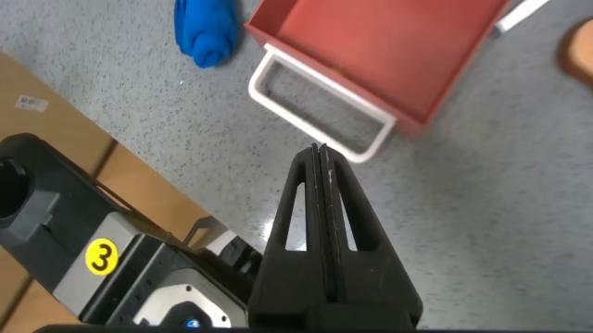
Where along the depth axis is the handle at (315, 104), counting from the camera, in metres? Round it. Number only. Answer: 0.34
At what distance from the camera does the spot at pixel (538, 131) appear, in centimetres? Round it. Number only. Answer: 29
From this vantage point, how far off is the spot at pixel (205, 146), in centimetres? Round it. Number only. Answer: 36
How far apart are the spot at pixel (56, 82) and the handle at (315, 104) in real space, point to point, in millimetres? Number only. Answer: 369
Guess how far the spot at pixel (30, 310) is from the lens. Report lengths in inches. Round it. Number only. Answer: 55
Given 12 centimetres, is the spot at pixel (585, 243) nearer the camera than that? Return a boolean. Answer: false
